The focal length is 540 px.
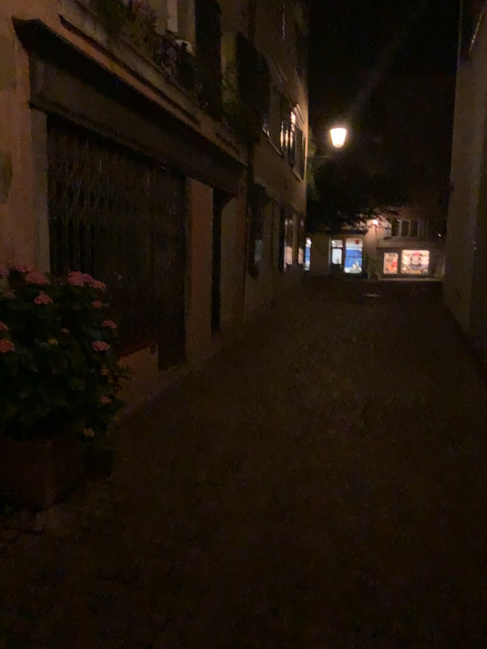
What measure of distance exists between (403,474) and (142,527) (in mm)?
1689

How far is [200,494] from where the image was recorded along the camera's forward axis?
3.23m

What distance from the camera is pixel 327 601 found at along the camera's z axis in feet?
7.50

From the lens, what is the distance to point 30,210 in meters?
3.31

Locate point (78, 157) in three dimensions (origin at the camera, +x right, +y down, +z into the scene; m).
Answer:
(-1.21, -1.18, 3.98)

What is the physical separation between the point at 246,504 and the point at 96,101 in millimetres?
3009

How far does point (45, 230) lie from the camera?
11.4 feet

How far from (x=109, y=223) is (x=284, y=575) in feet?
10.1

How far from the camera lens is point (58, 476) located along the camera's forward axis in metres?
3.05

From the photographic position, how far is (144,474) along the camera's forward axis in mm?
3449

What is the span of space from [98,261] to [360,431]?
247 centimetres

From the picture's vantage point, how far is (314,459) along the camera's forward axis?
12.4ft

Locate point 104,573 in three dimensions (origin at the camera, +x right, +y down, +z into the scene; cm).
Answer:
(-63, 117, 247)

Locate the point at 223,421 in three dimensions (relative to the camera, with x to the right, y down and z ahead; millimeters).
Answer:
(-160, 858, 4484)

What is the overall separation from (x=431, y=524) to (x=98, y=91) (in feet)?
11.9

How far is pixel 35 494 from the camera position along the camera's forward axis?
3000 mm

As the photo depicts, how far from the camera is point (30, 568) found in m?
2.48

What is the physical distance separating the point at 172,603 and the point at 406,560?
1099mm
